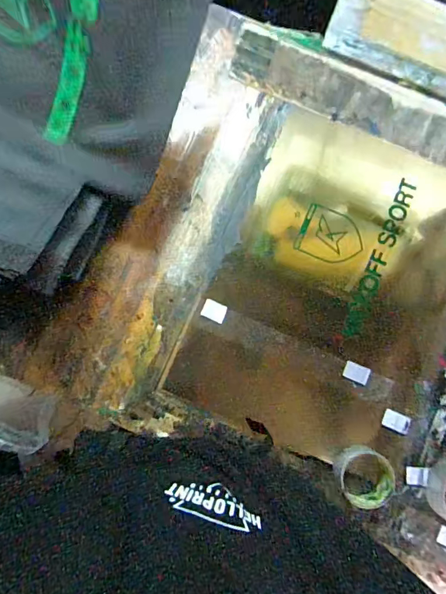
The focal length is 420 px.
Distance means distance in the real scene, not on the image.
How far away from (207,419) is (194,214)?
1.138ft

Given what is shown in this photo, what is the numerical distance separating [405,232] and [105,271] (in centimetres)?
51.7

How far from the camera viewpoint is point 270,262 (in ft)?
2.368

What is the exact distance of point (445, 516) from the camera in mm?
657

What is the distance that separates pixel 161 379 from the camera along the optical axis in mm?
694

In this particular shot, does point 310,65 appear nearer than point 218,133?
Yes

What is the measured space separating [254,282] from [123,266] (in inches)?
8.87

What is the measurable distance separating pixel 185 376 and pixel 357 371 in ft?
0.937

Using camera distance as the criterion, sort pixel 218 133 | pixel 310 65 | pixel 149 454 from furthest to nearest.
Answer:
1. pixel 218 133
2. pixel 149 454
3. pixel 310 65

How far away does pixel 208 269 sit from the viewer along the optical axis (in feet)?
2.341

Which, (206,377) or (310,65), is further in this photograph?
(206,377)

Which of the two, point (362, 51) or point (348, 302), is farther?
point (348, 302)

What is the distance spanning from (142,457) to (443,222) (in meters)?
0.644

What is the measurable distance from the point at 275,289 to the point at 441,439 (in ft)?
1.201

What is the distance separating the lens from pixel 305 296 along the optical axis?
720mm

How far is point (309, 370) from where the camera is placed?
0.705 m

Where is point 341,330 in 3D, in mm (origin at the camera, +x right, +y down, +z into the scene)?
(201, 57, 707)

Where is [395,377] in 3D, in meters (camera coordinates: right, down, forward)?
(0.288, 0.135, 0.699)

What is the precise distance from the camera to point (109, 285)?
70.7 centimetres

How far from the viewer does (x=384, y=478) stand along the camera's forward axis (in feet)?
2.158

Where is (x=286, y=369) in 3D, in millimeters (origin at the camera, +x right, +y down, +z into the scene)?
(107, 123, 708)

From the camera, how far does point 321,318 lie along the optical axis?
2.343ft

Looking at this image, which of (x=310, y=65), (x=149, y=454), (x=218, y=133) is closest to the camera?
(x=310, y=65)
